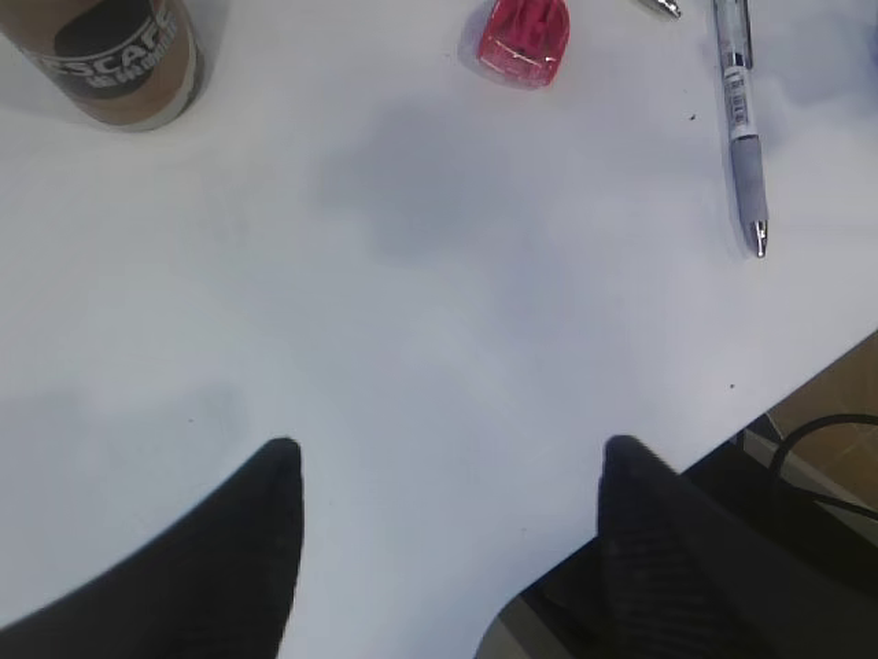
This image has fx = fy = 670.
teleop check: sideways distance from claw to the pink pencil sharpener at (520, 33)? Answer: Maybe 0.032 m right.
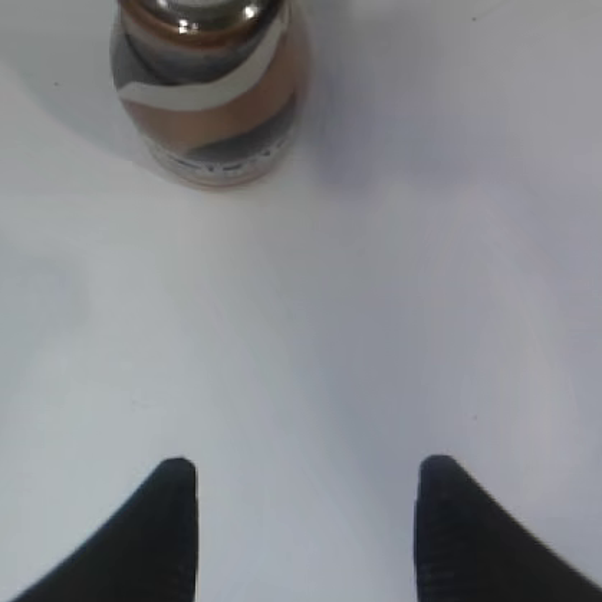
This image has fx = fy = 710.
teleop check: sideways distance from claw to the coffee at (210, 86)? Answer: Maybe 0.024 m left.
